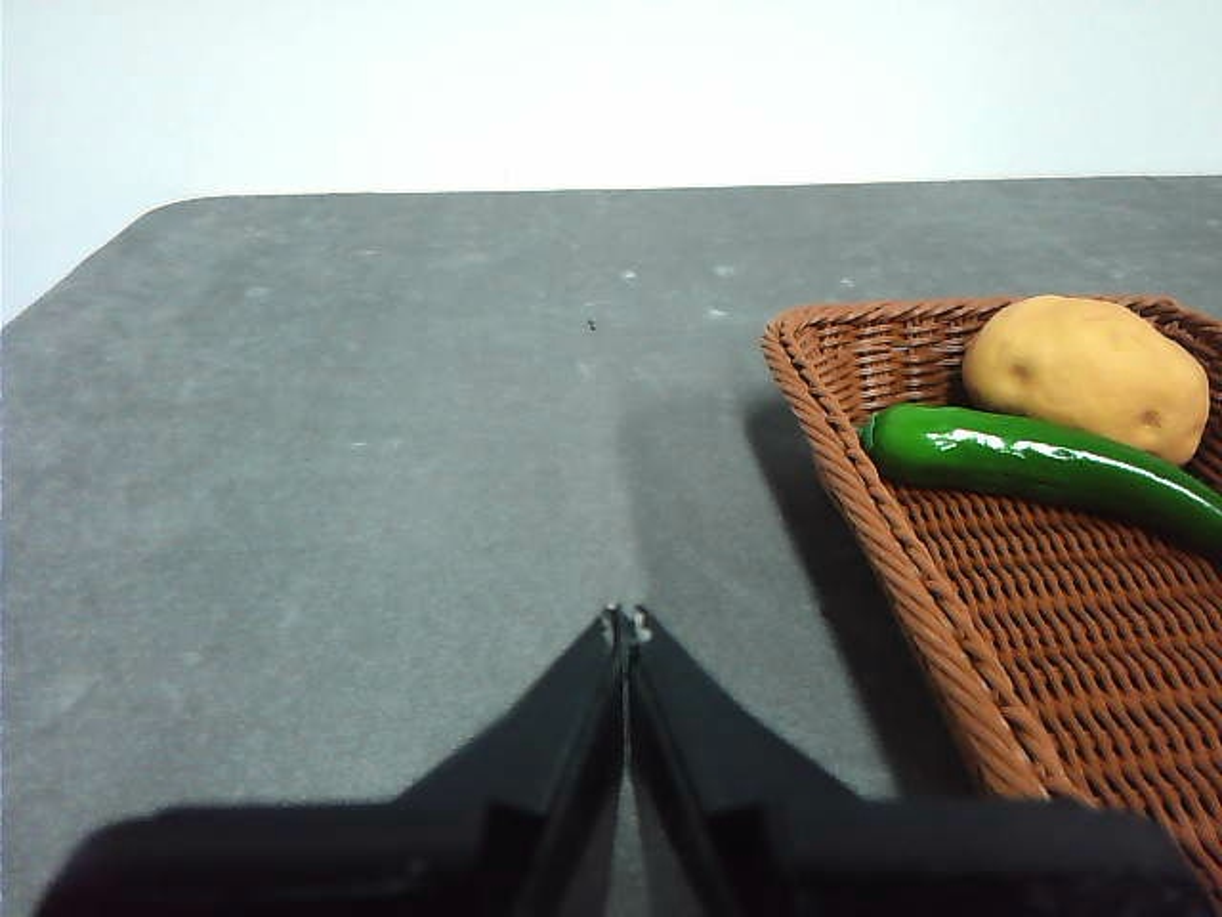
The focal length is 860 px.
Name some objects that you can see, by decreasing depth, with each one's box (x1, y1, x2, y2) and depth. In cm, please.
green chili pepper: [861, 403, 1222, 558]; 33.3 cm
yellow potato: [962, 296, 1209, 464]; 32.2 cm
brown wicker basket: [764, 296, 1222, 902]; 26.9 cm

